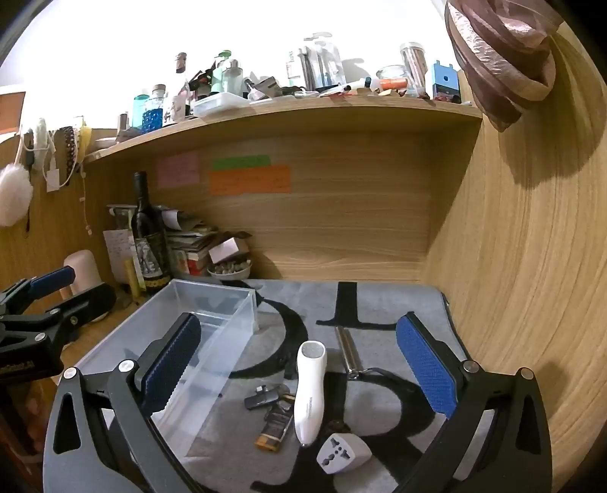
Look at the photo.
Question: Between the grey mat seen at (379, 303) and the surface at (264, 123), which is at greater depth?
1. the grey mat seen at (379, 303)
2. the surface at (264, 123)
Answer: 1

Question: The surface at (442, 336) nearer to the lens than the surface at (441, 298)?
1. No
2. Yes
Answer: 2

Question: Distance between the grey mat seen at (379, 303) and the surface at (442, 336) please
1. 8 cm
2. 14 cm
Answer: 2

